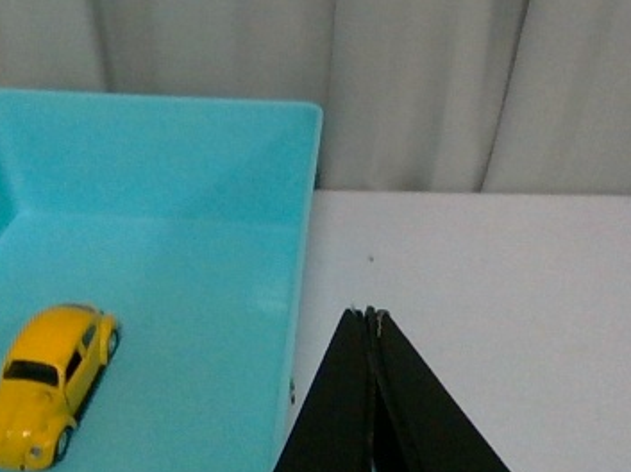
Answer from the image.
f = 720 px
[request] If you measured the toy at (59, 354) with a tape, what would you get along its longest side? Tell me briefly.
[reply] Roughly 9.1cm.
[request] Estimate depth: the toy at (59, 354). Tell me briefly.
[reply] 36.7cm from the camera.
[request] How wide should I open the fingers to get around the toy at (59, 354)? Tell me briefly.
[reply] 4.5cm wide.
